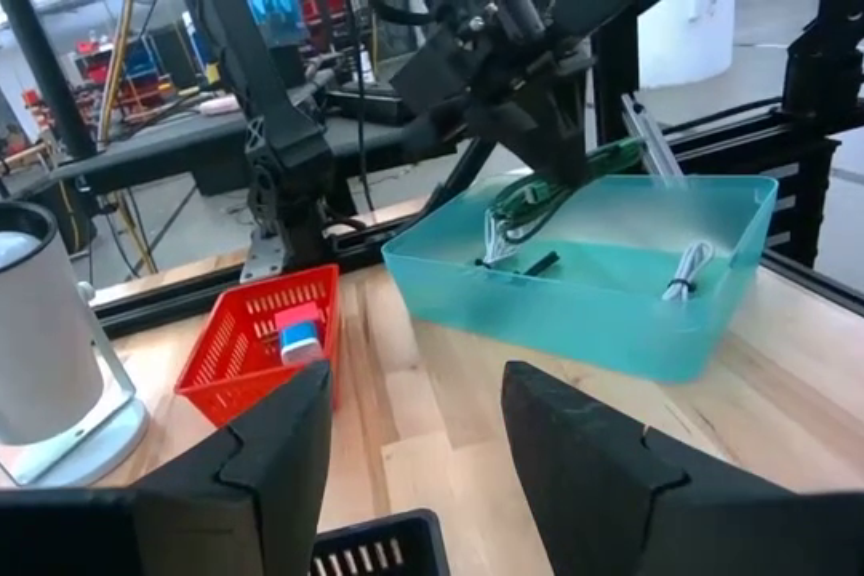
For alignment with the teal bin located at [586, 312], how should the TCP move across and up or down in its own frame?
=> Go 123 mm to the right and 67 mm down.
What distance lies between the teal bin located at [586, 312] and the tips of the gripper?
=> 247 mm away.
